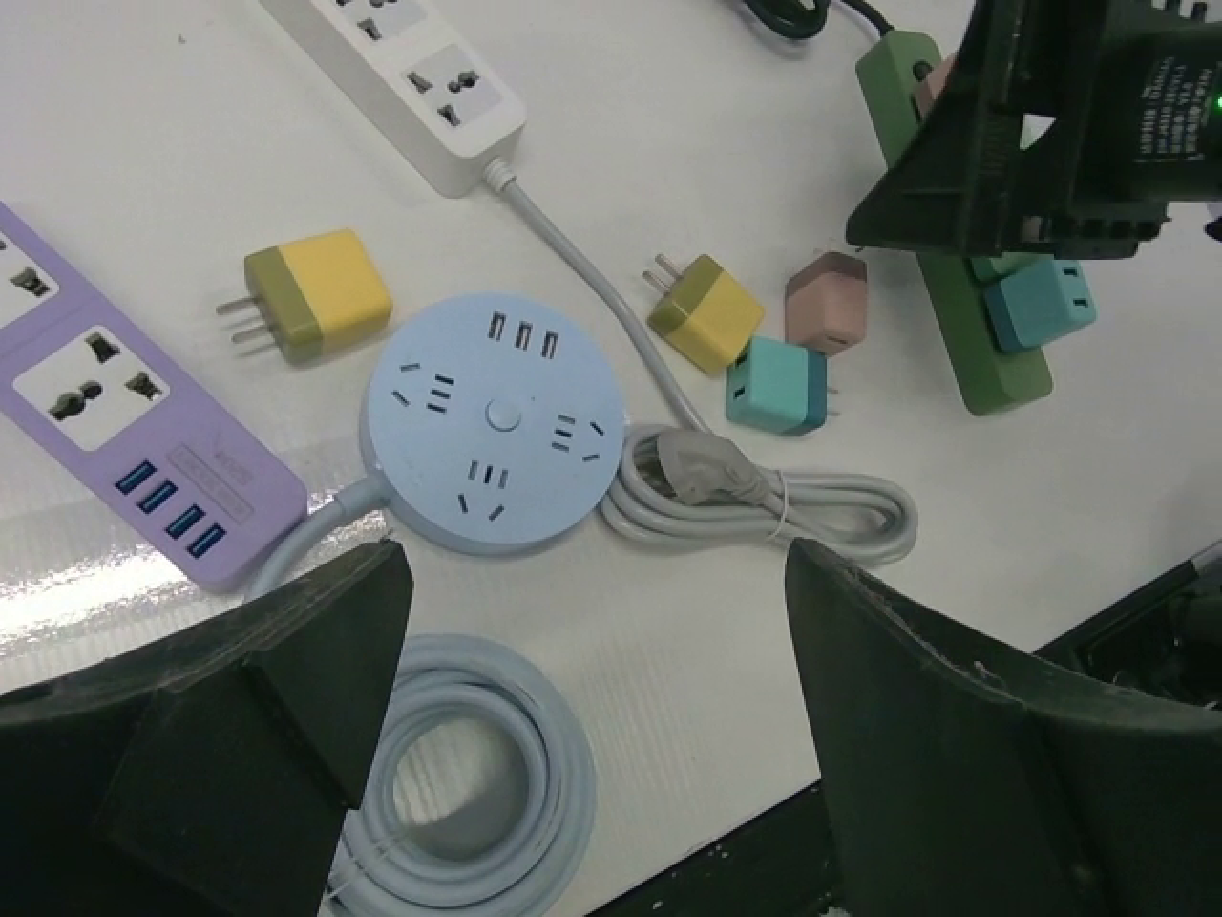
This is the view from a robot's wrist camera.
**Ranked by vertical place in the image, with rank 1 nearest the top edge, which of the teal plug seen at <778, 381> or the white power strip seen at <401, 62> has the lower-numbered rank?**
the white power strip

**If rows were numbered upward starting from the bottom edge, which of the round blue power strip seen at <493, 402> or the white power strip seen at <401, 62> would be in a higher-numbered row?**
the white power strip

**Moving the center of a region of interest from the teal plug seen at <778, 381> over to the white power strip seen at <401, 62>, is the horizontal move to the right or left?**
left

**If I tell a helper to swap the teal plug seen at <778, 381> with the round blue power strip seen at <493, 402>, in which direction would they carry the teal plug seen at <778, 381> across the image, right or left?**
left

